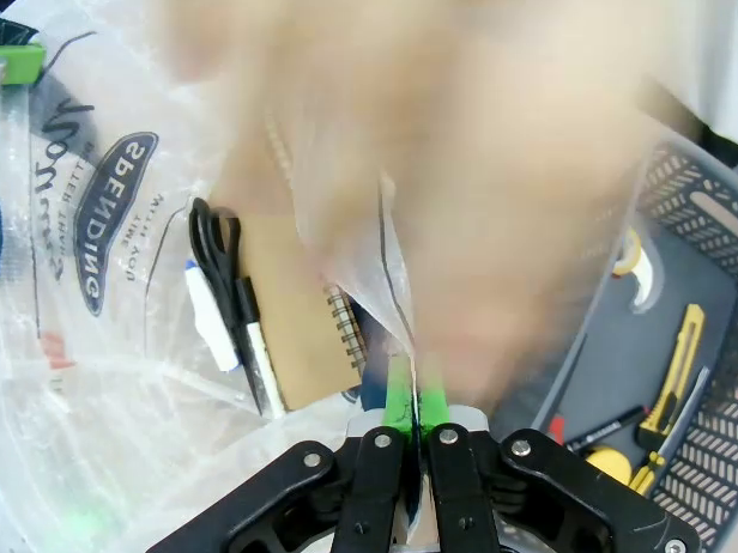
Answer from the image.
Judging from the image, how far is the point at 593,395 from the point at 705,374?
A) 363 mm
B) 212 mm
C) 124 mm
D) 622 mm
C
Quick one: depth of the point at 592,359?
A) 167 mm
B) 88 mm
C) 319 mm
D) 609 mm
C
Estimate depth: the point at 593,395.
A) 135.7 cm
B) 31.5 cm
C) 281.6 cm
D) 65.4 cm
B
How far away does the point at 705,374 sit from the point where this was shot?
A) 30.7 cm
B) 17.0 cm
A
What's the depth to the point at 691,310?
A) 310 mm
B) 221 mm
A
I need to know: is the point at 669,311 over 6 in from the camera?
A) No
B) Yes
B
